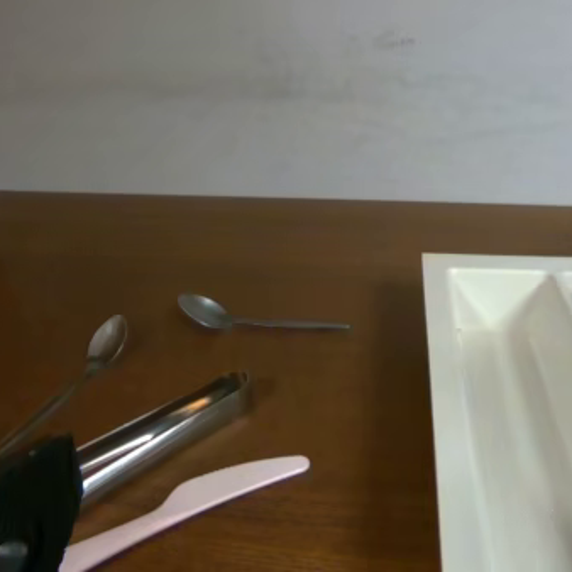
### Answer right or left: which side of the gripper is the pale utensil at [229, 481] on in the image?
Left

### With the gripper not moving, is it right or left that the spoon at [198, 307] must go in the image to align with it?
Right

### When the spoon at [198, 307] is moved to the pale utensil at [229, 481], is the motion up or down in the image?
Down

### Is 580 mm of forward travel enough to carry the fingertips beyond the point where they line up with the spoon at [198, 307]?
Yes

